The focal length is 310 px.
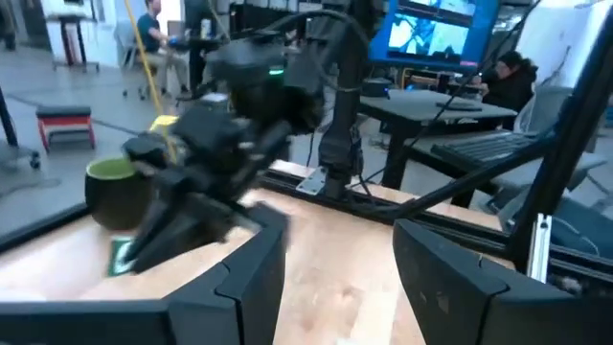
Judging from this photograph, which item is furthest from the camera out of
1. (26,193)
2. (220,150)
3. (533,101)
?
(26,193)

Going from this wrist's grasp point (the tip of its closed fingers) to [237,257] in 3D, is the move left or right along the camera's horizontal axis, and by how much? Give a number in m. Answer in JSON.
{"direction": "left", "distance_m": 0.028}

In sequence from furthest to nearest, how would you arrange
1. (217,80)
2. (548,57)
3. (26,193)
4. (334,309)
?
(548,57), (26,193), (334,309), (217,80)

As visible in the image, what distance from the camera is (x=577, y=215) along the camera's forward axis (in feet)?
5.027

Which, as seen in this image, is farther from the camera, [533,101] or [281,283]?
[533,101]

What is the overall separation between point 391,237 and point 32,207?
2314mm

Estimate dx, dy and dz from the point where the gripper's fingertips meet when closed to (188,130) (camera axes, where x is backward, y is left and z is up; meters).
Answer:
(-0.136, 0.106, 0.055)

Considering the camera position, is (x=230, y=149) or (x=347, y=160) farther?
(x=347, y=160)

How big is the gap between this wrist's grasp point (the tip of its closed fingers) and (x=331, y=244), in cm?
45.4

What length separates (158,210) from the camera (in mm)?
264

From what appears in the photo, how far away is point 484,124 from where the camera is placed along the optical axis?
3.803ft

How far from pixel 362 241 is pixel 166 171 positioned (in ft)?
1.284

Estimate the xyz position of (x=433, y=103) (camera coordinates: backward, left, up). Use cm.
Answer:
(-125.1, -50.3, 29.6)

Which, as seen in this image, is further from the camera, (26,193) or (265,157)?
(26,193)

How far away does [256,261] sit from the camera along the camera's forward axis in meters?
0.074

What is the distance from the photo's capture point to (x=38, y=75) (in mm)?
4790

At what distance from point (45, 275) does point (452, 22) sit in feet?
4.706

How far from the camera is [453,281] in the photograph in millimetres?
69

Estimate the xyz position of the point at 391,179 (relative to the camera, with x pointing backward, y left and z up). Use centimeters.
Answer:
(-100.3, -26.6, -1.2)

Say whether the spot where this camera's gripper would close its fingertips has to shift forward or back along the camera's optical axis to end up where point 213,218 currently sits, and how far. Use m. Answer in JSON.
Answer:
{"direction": "forward", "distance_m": 0.150}

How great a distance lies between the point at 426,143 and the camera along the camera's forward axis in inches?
37.12

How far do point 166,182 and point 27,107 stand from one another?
15.445ft

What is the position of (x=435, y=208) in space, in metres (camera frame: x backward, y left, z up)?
(-0.700, -0.286, -0.073)

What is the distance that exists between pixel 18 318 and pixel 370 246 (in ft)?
1.813

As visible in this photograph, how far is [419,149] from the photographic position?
0.920 meters

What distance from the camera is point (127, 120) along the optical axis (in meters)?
3.552

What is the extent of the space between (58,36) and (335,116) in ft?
22.252
